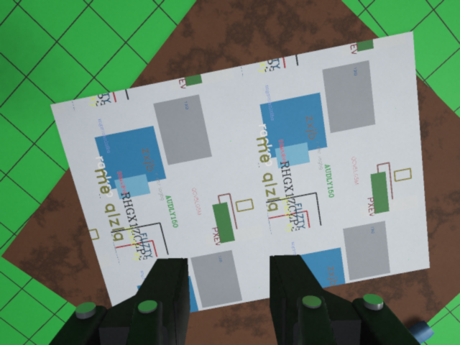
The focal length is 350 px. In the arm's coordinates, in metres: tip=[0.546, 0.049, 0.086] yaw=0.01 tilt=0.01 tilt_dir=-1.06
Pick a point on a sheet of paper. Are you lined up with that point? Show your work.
Sheet of paper: at (256, 172)
Spot straight below the gripper: (225, 168)
Offset right in the picture ~ 0.026 m
Offset up in the picture ~ -0.004 m
Picture right, in the arm's axes = (cos(yaw), sin(yaw)) = (cos(0.01), sin(0.01)) = (1.000, 0.010)
Picture up, in the arm's axes = (-sin(yaw), cos(yaw)) = (-0.010, 1.000)
Move = offset right * picture right + offset up * picture up = 0.026 * (1.000, 0.010) + (-0.004) * (-0.010, 1.000) = (0.026, -0.004) m
Goal = tip + move = (0.546, 0.049) + (0.026, -0.004) = (0.572, 0.045) m
Length of the move = sqrt(0.026**2 + (-0.004)**2) = 0.026 m
Lined up (within 0.02 m)? 0.026 >= 0.02, so no
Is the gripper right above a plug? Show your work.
Plug: at (421, 331)
Spot straight below the gripper: (225, 168)
Offset right in the picture ~ 0.178 m
Offset up in the picture ~ -0.160 m
Picture right, in the arm's axes = (cos(yaw), sin(yaw)) = (cos(0.01), sin(0.01)) = (1.000, 0.010)
Picture up, in the arm's axes = (-sin(yaw), cos(yaw)) = (-0.010, 1.000)
Move = offset right * picture right + offset up * picture up = 0.178 * (1.000, 0.010) + (-0.160) * (-0.010, 1.000) = (0.180, -0.158) m
Goal = tip + move = (0.546, 0.049) + (0.180, -0.158) = (0.726, -0.109) m
Length of the move = sqrt(0.180**2 + (-0.158)**2) = 0.240 m
Lined up (within 0.02 m)? 0.240 >= 0.02, so no
